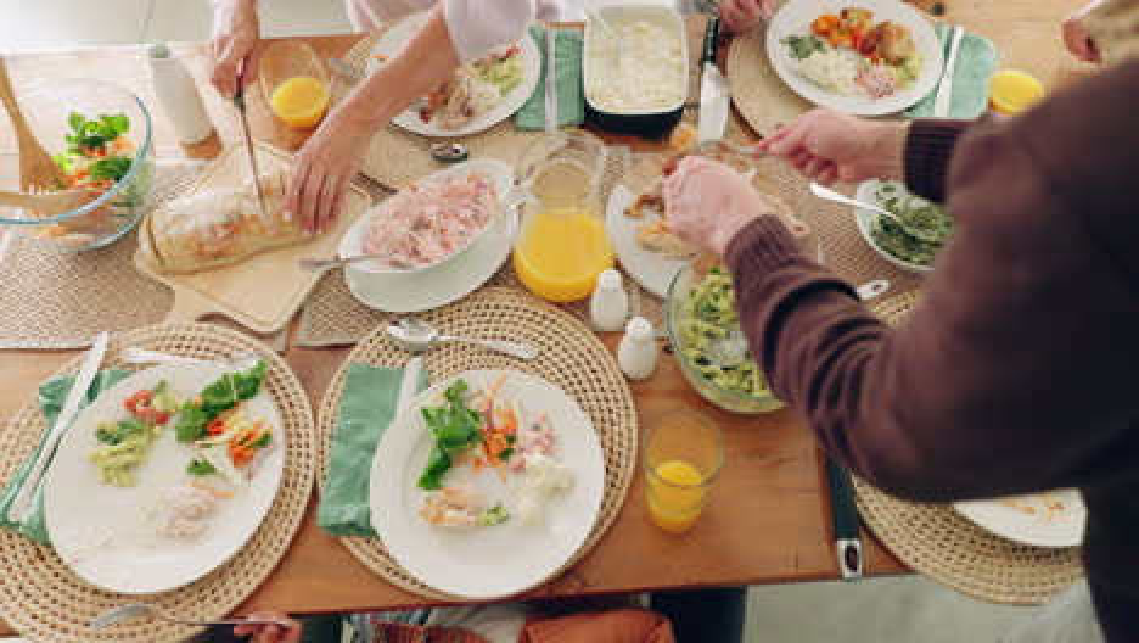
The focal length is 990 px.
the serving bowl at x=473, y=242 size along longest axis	244 mm
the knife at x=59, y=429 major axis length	216 mm
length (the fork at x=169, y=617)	194 mm
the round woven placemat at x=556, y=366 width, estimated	360 mm
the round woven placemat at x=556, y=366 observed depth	1145 mm
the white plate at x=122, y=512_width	267 mm
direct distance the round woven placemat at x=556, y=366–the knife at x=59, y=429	549 mm
